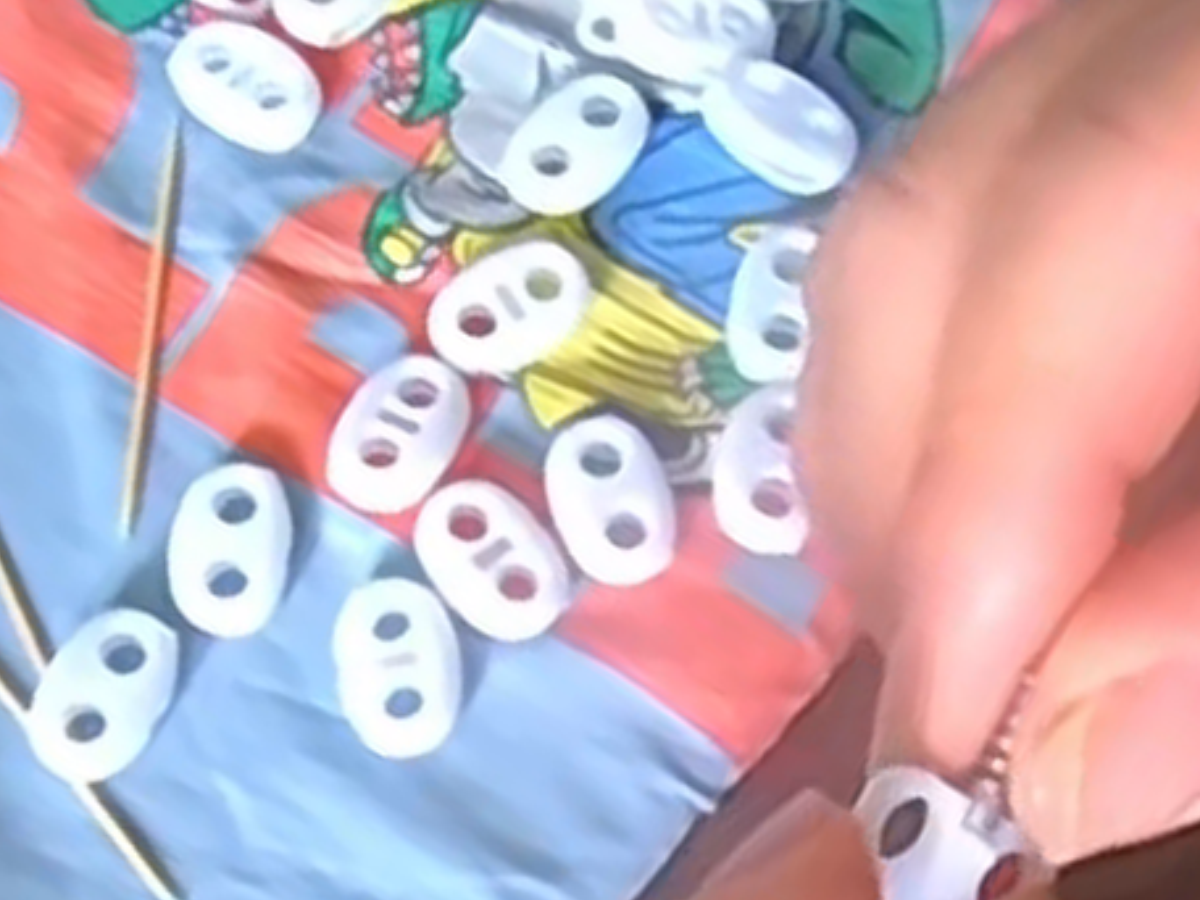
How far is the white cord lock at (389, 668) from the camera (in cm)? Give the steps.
Endpoints: (399, 576), (399, 761)
Physical size ≈ 2.3 cm
Size in the image = 761 - 576 = 185 px
Focal length ≈ 2090 px
Depth = focal length × physical size / size in the image = 2090 × 2.3 / 185 = 26.0 cm
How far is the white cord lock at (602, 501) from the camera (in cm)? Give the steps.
Endpoints: (610, 415), (610, 587)
Physical size ≈ 2.2 cm
Size in the image = 587 - 415 = 172 px
Depth = focal length × physical size / size in the image = 2090 × 2.2 / 172 = 26.7 cm
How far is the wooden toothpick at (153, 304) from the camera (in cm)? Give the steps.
Endpoints: (178, 124), (126, 537)
Physical size ≈ 5.6 cm
Size in the image = √((178 - 126)² + (537 - 124)²) = 416 px
Depth = focal length × physical size / size in the image = 2090 × 5.6 / 416 = 28.1 cm
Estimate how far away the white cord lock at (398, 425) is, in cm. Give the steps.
Endpoints: (446, 365), (349, 507)
Physical size ≈ 2.2 cm
Size in the image = √((446 - 349)² + (507 - 365)²) = 172 px
Depth = focal length × physical size / size in the image = 2090 × 2.2 / 172 = 26.7 cm
